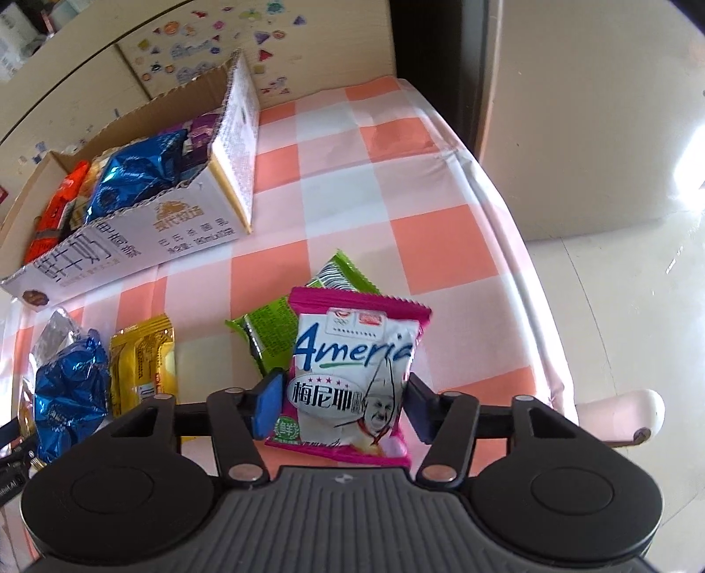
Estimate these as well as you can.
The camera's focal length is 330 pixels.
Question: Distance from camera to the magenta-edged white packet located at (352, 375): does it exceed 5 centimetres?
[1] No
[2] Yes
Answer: 2

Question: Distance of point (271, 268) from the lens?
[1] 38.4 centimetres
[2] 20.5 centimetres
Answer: 2

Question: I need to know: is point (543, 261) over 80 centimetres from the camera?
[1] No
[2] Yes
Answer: 1

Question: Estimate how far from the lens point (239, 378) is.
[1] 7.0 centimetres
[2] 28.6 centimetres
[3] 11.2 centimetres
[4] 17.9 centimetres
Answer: 4

